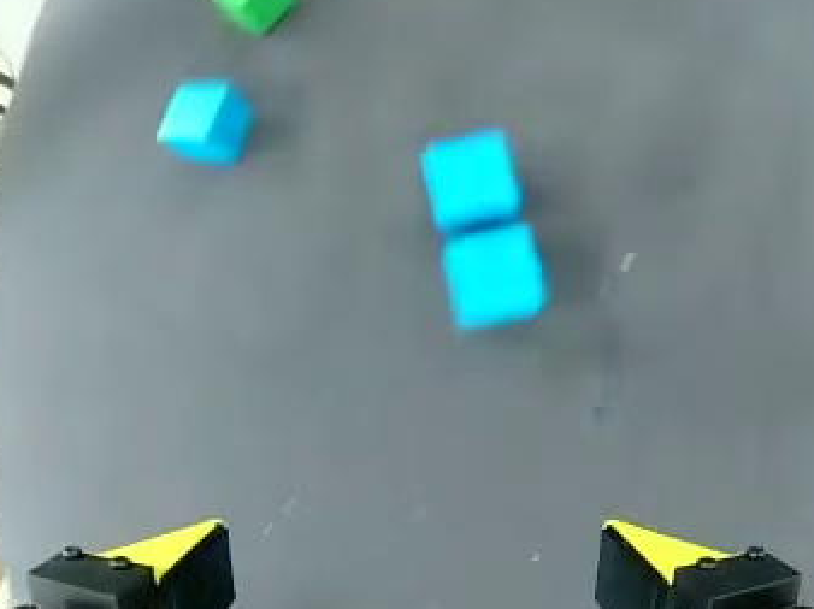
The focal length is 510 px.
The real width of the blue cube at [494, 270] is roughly 3.4 cm.
